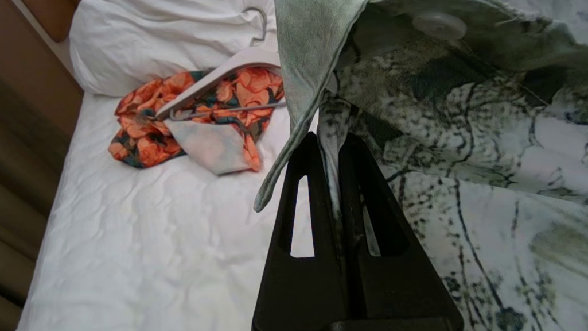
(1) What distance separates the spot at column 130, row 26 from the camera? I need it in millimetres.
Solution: 928 mm
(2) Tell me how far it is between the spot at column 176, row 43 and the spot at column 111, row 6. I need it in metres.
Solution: 0.235 m
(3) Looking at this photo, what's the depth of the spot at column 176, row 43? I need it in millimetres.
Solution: 884 mm
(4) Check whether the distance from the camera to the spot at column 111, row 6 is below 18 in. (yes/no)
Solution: no
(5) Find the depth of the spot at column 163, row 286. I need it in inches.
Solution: 20.2 in
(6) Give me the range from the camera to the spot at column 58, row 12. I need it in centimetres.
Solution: 131.4 cm
